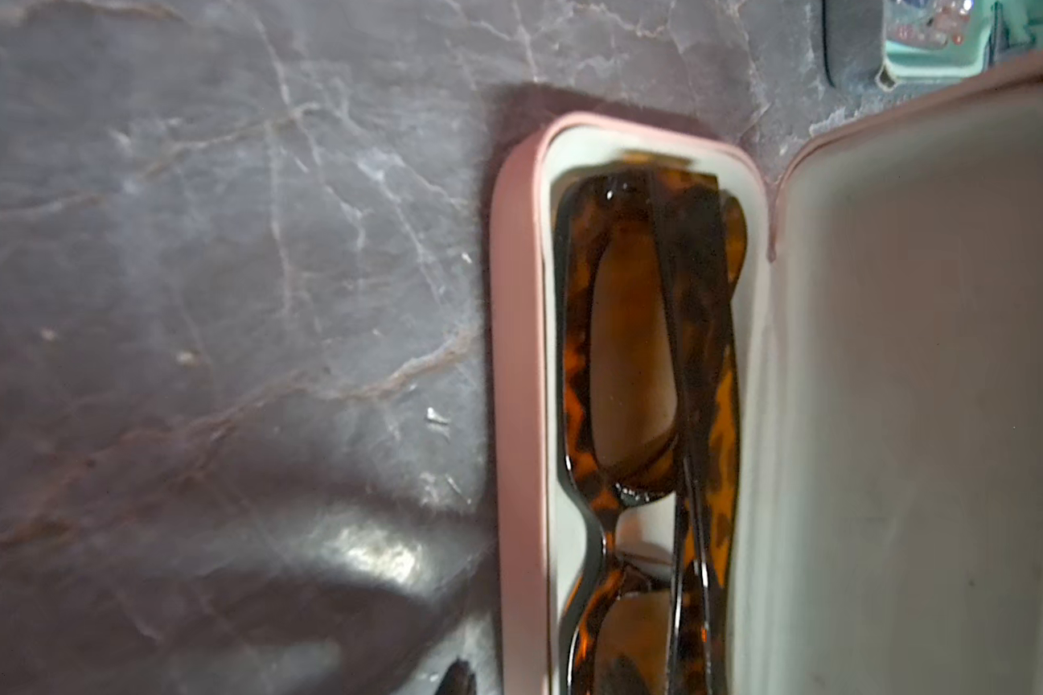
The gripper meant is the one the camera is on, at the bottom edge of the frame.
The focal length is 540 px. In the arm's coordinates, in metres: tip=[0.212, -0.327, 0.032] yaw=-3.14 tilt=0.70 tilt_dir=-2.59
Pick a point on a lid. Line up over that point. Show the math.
Lid: pixel (974, 319)
Where the gripper would land: (484, 628)
Error right in the image ≈ 0.052 m
Error up in the image ≈ 0.060 m
Image right, in the arm's axes = (cos(yaw), sin(yaw)) = (cos(-3.14), sin(-3.14)) = (-1.000, -0.002)
Image up, in the arm's axes = (-sin(yaw), cos(yaw)) = (0.002, -1.000)
Move = error right × image right + error up × image up = 0.052 × (-1.000, -0.002) + 0.060 × (0.002, -1.000) = (-0.052, -0.060) m
Target = tip + move = (0.212, -0.327) + (-0.052, -0.060) = (0.160, -0.387) m
Length of the move = √((-0.052)² + (-0.060)²) = 0.079 m
Lined up before moving (within 0.02 m)? 0.079 ≥ 0.02, so no
